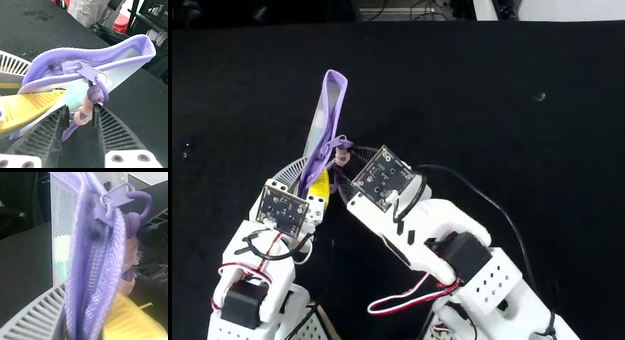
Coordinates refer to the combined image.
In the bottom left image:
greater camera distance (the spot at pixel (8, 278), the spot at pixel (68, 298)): the spot at pixel (8, 278)
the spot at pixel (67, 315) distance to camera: 3.8 in
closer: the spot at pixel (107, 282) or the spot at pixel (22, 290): the spot at pixel (107, 282)
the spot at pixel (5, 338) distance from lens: 3.3 in
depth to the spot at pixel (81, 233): 3.7 in
